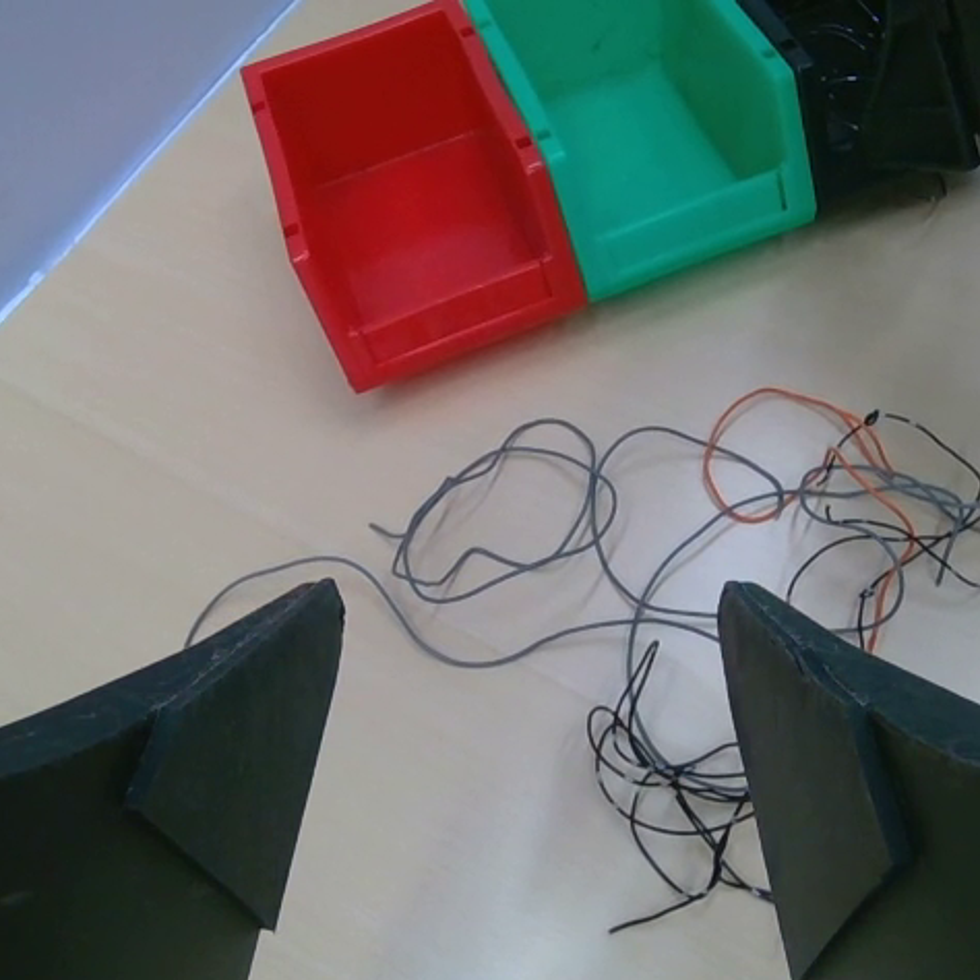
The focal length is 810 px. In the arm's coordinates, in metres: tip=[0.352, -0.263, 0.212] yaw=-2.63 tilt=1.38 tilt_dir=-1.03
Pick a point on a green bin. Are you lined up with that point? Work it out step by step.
Green bin: at (658, 104)
Where the gripper would land if lowered vertically: (618, 774)
Error right in the picture ≈ 0.040 m
Error up in the picture ≈ 0.372 m
Picture right, in the arm's axes = (cos(yaw), sin(yaw)) = (cos(-2.63), sin(-2.63)) = (-0.872, -0.490)
Picture up, in the arm's axes = (-sin(yaw), cos(yaw)) = (0.490, -0.872)
Move = error right · picture right + error up · picture up = 0.040 · (-0.872, -0.490) + 0.372 · (0.490, -0.872) = (0.147, -0.344) m
New position = tip + move = (0.352, -0.263) + (0.147, -0.344) = (0.499, -0.607) m
Length of the move = √(0.147² + (-0.344)²) = 0.374 m
Lined up (within 0.02 m)? 0.374 ≥ 0.02, so no
